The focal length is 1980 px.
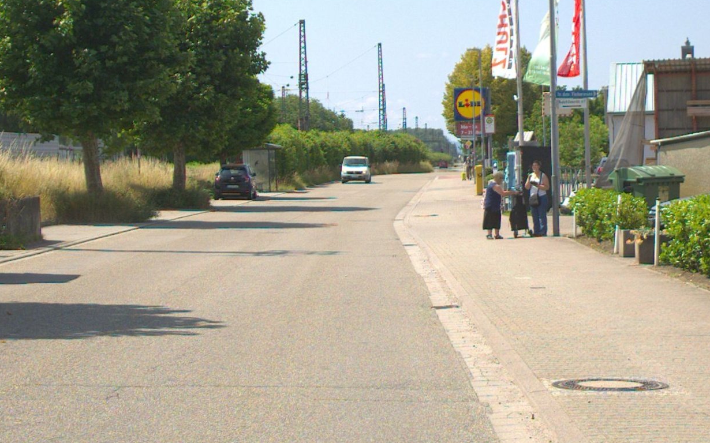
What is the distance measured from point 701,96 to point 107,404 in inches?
2475

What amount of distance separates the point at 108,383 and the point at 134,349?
2.53 metres

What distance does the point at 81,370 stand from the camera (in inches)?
589

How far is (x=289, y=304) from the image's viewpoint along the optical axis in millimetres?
21995

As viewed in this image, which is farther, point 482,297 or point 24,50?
point 24,50

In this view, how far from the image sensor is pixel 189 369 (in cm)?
1502

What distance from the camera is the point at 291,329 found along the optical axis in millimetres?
18653

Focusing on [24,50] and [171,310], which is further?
[24,50]

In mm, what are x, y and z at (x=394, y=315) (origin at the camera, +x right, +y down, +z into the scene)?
(405, 965, 20386)

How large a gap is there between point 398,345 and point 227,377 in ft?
9.90

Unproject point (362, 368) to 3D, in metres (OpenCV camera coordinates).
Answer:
(0.06, 1.12, 15.18)

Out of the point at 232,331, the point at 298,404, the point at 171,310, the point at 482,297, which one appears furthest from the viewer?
the point at 482,297

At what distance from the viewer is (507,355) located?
16190 mm

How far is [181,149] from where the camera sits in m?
74.7

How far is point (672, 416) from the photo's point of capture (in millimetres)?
11779

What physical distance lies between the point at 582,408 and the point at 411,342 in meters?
5.28

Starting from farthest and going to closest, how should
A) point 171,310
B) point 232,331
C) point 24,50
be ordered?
1. point 24,50
2. point 171,310
3. point 232,331

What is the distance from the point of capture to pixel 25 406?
41.7 ft

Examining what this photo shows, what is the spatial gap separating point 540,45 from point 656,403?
4700cm

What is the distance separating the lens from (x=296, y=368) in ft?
49.6

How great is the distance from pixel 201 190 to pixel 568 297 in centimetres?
5124

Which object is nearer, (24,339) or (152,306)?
(24,339)

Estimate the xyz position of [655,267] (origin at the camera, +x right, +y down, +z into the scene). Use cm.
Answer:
(435, 67, 2864)
